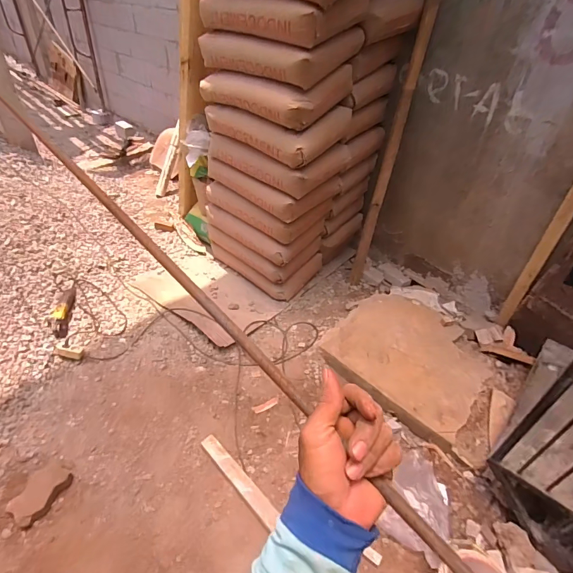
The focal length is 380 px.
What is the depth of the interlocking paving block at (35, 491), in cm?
139.4
